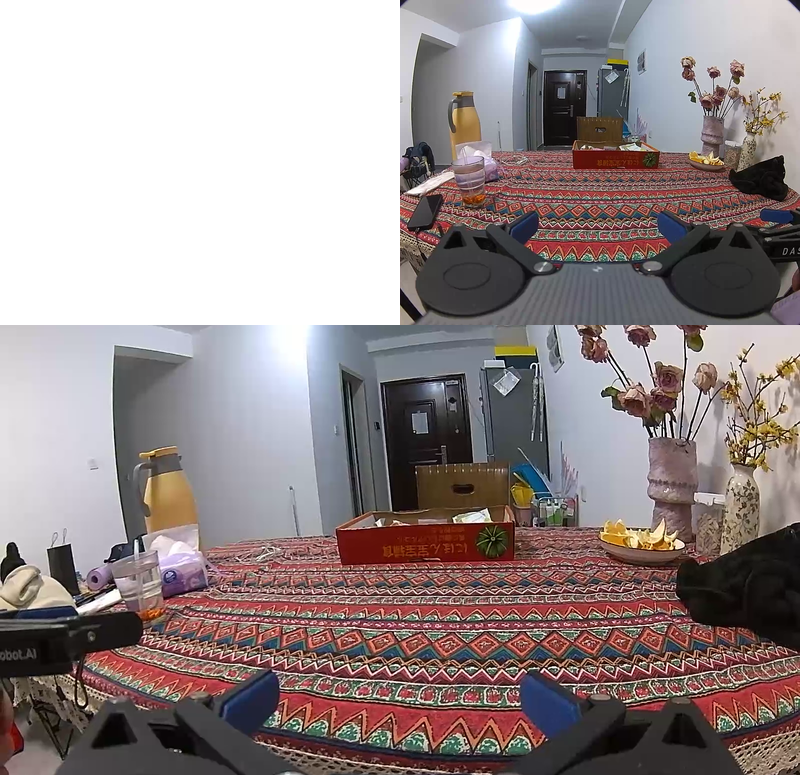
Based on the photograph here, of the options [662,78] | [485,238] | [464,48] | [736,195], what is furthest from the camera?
[464,48]

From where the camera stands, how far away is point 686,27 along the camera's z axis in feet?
3.65

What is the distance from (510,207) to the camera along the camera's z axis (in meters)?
0.38

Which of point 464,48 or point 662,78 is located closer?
point 662,78

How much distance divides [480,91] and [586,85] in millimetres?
2934

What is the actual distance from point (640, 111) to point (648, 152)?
2.15 meters

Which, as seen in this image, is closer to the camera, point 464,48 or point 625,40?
point 464,48

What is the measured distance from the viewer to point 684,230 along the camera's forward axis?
3.73 inches

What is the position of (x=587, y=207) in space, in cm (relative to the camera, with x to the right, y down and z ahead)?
(-2.5, 8.9, 40.0)

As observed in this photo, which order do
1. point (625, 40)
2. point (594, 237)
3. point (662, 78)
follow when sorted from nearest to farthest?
point (594, 237) < point (662, 78) < point (625, 40)

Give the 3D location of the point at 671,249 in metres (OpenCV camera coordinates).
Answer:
(0.031, 0.035, 0.069)

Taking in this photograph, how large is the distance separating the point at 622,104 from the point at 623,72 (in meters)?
0.61

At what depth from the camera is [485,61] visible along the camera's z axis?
2.37 meters

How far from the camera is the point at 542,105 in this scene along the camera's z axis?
4733 millimetres

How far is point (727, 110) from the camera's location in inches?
32.80

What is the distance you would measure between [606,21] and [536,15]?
1.29 m

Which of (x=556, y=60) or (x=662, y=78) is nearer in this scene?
(x=662, y=78)

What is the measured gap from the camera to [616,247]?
276 mm

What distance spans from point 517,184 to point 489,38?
3318 millimetres

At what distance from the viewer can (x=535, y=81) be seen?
13.050 ft

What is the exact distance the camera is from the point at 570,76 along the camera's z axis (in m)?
4.62

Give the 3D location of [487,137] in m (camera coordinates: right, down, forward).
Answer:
(-1.887, -0.494, 2.745)

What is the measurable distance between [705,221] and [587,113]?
4.92 m
